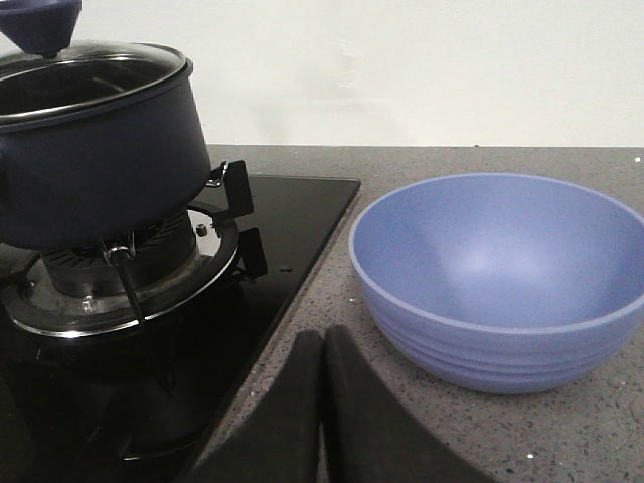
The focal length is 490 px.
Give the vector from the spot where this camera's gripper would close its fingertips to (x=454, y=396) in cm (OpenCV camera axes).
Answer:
(6.5, 5.3, 13.6)

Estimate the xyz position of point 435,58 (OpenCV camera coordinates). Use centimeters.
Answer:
(11.4, -18.0, 51.7)

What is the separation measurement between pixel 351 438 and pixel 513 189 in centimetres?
26.4

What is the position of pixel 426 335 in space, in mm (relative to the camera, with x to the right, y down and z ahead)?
(41, 43, 204)

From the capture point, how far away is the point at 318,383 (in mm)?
88

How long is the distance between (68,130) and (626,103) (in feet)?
1.603

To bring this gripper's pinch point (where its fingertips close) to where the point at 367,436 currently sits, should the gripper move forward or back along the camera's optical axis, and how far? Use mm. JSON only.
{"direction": "back", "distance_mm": 47}

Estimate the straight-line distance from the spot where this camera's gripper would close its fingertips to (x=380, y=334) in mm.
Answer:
189

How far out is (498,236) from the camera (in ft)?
1.024

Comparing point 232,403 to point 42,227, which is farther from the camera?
point 42,227

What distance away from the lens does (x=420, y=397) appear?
255 mm

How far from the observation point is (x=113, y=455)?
242 millimetres

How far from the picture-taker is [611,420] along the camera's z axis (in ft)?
0.762

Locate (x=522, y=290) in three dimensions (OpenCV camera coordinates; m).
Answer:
(0.120, 0.036, 0.302)

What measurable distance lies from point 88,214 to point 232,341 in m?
0.114

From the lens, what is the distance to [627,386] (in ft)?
0.810

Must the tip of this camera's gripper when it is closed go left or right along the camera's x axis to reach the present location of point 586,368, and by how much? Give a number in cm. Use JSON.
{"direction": "right", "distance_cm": 10.7}

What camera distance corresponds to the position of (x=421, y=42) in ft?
1.683

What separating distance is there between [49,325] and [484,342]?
0.280 m

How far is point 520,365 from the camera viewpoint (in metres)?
0.197

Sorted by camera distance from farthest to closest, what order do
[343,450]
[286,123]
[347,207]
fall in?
[286,123] > [347,207] > [343,450]

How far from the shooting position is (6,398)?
0.282 m

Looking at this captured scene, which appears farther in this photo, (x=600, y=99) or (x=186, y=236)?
(x=600, y=99)

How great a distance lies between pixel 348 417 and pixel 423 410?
0.618ft

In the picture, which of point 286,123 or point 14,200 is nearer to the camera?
point 14,200

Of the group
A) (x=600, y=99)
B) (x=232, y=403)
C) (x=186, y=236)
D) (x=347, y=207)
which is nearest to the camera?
(x=232, y=403)

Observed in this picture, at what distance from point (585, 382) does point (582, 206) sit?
3.75 inches
